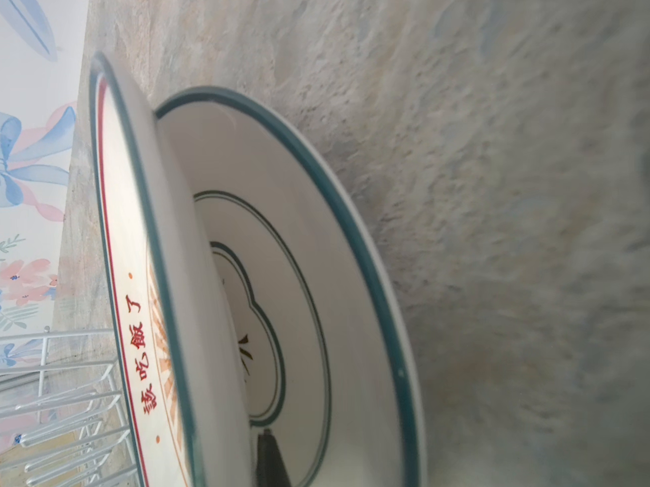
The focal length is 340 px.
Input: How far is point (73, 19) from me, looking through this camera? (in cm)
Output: about 27.4 centimetres
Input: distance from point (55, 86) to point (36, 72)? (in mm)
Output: about 20 millimetres
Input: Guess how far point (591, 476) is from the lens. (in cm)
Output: about 7.9 centimetres
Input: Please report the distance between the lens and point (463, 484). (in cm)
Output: about 9.4 centimetres
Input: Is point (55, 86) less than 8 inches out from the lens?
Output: no
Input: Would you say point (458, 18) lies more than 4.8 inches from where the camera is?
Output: no
